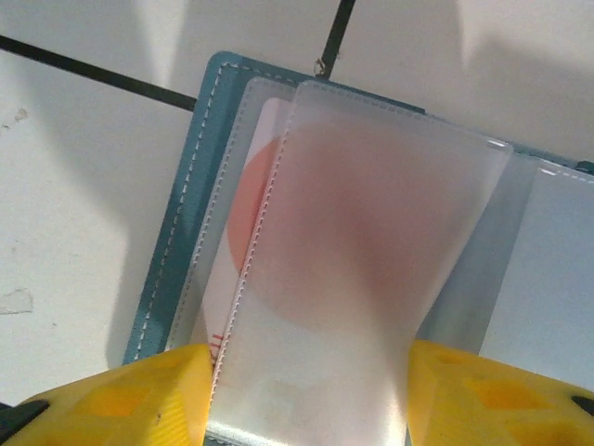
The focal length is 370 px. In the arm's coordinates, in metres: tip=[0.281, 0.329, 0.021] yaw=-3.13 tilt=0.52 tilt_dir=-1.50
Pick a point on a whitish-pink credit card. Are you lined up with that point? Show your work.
Whitish-pink credit card: at (243, 218)
Spot straight below the gripper: (304, 362)
Gap right in the image ≈ -0.014 m
Gap up in the image ≈ 0.036 m
Image right, in the arm's axes = (cos(yaw), sin(yaw)) = (cos(-3.13), sin(-3.13)) = (-1.000, -0.012)
Image up, in the arm's axes = (-sin(yaw), cos(yaw)) = (0.012, -1.000)
Move = gap right · image right + gap up · image up = -0.014 · (-1.000, -0.012) + 0.036 · (0.012, -1.000) = (0.014, -0.036) m
Target = tip + move = (0.281, 0.329) + (0.014, -0.036) = (0.295, 0.293) m
Distance to move = √(0.014² + (-0.036)²) = 0.039 m
Lined up (within 0.02 m)? 0.039 ≥ 0.02, so no
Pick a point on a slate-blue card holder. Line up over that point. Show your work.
Slate-blue card holder: at (186, 204)
Spot straight below the gripper: (304, 362)
Gap right in the image ≈ -0.032 m
Gap up in the image ≈ 0.041 m
Image right, in the arm's axes = (cos(yaw), sin(yaw)) = (cos(-3.13), sin(-3.13)) = (-1.000, -0.012)
Image up, in the arm's axes = (-sin(yaw), cos(yaw)) = (0.012, -1.000)
Move = gap right · image right + gap up · image up = -0.032 · (-1.000, -0.012) + 0.041 · (0.012, -1.000) = (0.032, -0.041) m
Target = tip + move = (0.281, 0.329) + (0.032, -0.041) = (0.313, 0.288) m
Distance to move = √(0.032² + (-0.041)²) = 0.052 m
Lined up already (within 0.02 m)? 0.052 ≥ 0.02, so no
